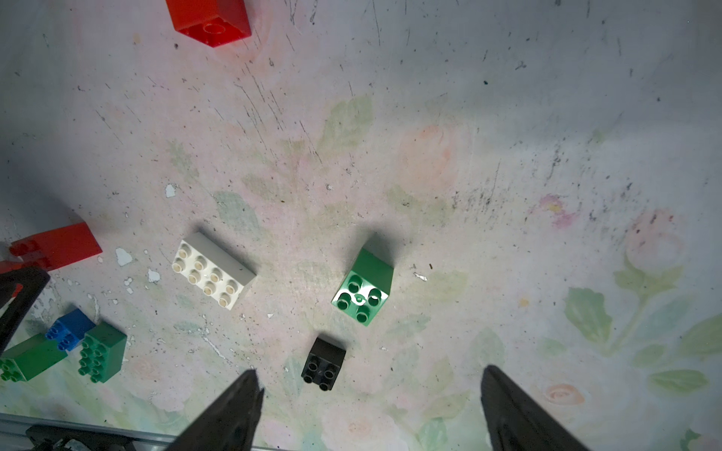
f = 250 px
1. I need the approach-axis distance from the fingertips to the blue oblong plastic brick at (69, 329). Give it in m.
0.144 m
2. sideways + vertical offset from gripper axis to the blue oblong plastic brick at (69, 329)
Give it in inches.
13.2 in left and 5.1 in down
